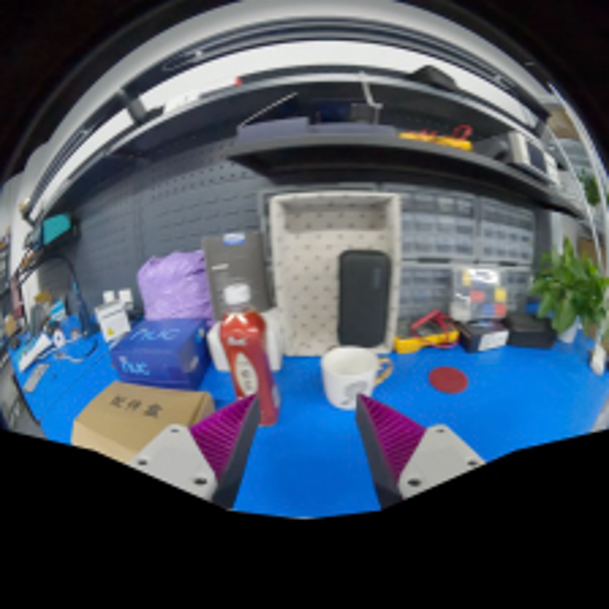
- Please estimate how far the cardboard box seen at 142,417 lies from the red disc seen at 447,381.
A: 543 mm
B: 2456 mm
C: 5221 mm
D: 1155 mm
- A
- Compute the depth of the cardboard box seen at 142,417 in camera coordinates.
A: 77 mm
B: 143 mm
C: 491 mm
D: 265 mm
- D
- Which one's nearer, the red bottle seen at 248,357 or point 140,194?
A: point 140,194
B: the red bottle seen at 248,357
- B
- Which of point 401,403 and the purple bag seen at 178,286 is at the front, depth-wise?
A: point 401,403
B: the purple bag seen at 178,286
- A
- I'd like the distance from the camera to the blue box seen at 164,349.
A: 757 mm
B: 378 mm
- B
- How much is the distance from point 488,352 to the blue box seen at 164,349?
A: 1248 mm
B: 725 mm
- B
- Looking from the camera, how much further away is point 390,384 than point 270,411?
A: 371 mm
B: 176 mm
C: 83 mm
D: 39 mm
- C
